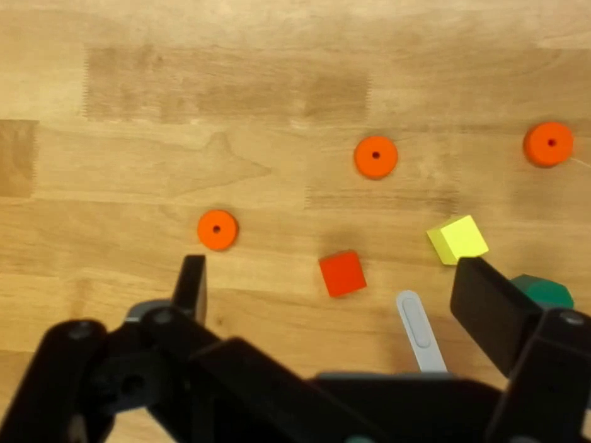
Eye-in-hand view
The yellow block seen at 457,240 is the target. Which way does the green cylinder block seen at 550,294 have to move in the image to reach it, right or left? Left
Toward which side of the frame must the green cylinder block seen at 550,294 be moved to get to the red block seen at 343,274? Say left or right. Left
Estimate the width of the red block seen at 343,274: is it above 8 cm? Nope
